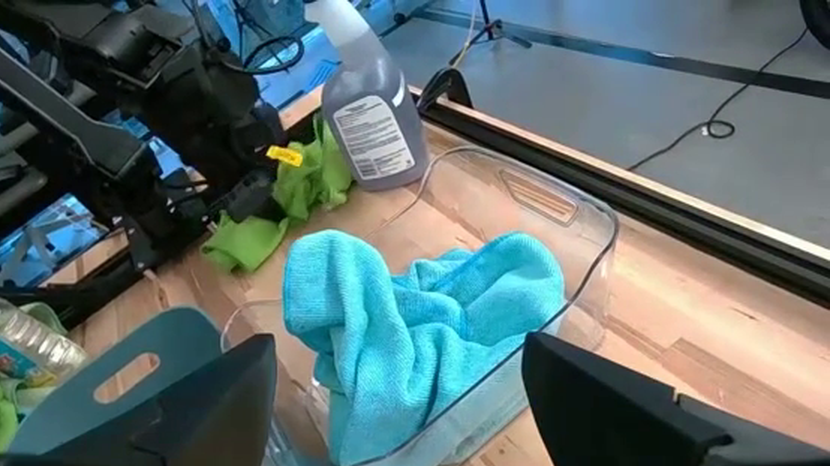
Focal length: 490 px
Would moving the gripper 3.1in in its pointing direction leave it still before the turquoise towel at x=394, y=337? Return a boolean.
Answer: true
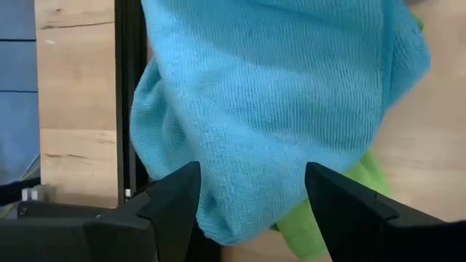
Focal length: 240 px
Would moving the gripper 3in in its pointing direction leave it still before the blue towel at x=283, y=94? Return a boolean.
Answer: false
